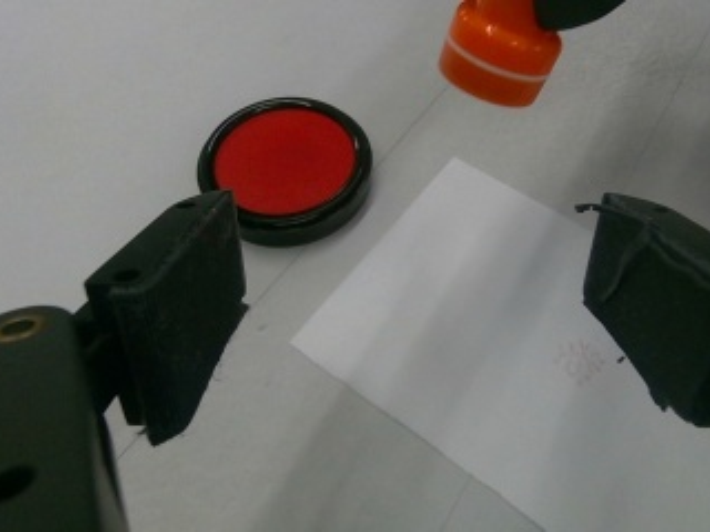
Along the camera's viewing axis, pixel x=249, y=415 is 16 cm out.
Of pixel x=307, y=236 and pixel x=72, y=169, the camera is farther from pixel x=72, y=169.
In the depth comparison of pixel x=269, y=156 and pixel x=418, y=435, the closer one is pixel x=418, y=435.
